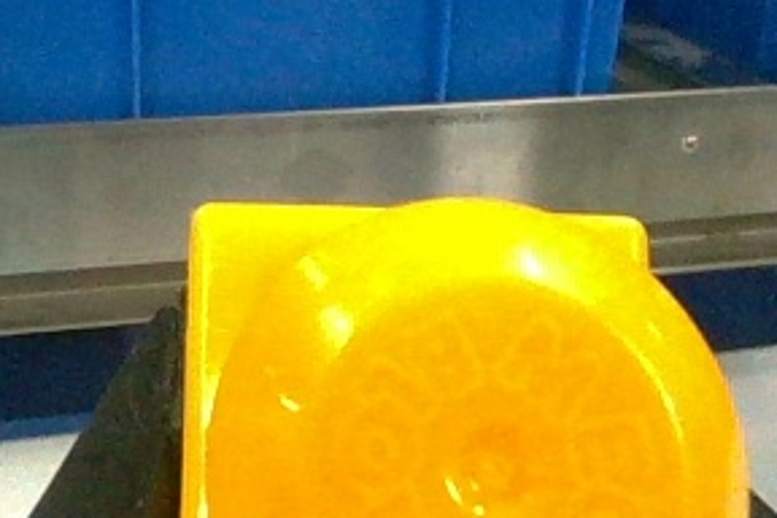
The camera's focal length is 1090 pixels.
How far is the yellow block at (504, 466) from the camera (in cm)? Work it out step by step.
True span ≈ 3.4 cm
Opposite edges: (187, 466), (745, 466)
Span in the image = 745 - 187 = 558 px
Depth = focal length * true span / span in the image = 1090 * 3.4 / 558 = 6.6 cm
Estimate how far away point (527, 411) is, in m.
0.063
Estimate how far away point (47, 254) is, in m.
0.464
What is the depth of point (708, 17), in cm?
57.1
